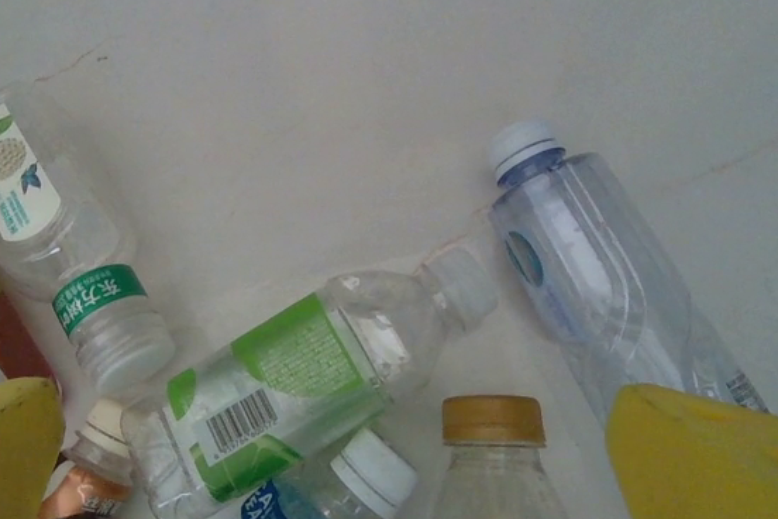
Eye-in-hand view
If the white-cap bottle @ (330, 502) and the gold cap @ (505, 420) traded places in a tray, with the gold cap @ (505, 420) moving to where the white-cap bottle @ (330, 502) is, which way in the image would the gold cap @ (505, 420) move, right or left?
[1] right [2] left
[2]
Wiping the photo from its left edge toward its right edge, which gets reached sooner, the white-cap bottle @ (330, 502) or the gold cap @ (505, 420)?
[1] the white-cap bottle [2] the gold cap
[1]
